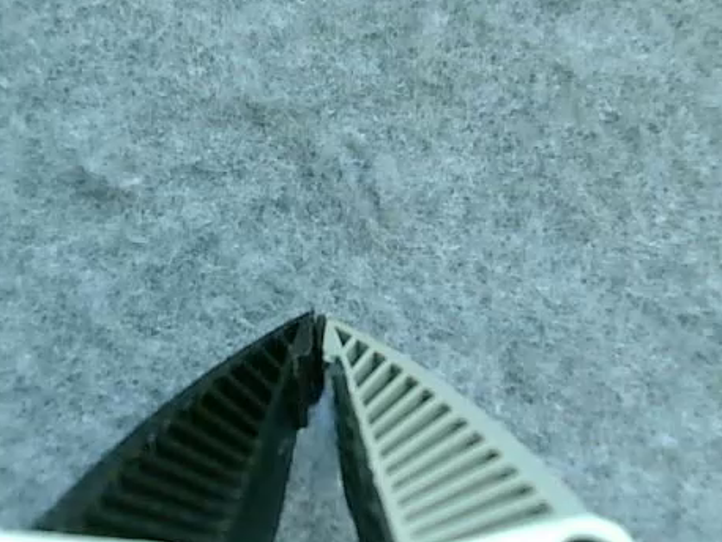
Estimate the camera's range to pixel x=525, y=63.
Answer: 14.0 centimetres.
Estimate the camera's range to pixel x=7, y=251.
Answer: 13.5 centimetres.
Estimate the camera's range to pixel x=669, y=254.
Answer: 13.6 centimetres.
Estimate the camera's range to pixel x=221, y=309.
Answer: 13.4 centimetres.
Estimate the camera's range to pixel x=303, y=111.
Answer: 13.9 centimetres.
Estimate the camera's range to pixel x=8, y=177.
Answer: 13.6 centimetres.
